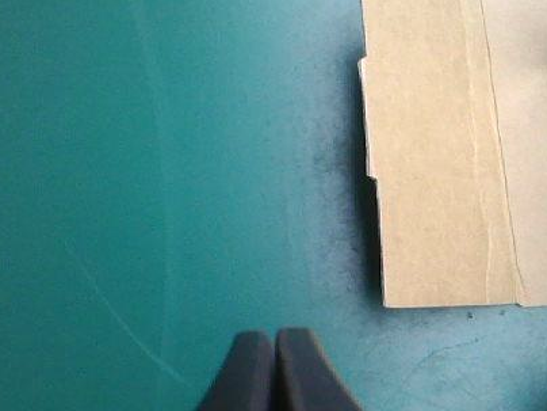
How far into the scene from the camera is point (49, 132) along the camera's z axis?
386 mm

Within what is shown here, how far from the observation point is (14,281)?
0.371m

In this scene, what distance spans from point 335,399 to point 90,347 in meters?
0.296

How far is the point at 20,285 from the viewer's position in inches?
14.57

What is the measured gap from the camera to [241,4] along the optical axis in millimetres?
395

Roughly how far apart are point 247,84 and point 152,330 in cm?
14.8

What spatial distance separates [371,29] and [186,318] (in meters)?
0.179

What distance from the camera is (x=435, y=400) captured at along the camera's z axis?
0.350m

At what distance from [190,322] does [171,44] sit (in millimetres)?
161

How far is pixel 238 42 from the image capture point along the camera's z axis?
0.390 meters

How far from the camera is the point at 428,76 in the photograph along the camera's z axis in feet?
1.161

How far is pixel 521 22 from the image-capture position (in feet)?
1.259

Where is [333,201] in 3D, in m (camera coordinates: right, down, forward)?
(0.033, -0.002, 0.371)

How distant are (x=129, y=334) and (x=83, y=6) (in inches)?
7.70

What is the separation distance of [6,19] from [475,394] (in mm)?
340

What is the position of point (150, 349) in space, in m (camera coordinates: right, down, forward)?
(-0.066, 0.077, 0.361)

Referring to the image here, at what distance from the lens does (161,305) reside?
365mm

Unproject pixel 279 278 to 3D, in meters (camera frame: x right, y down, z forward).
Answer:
(0.003, 0.040, 0.365)
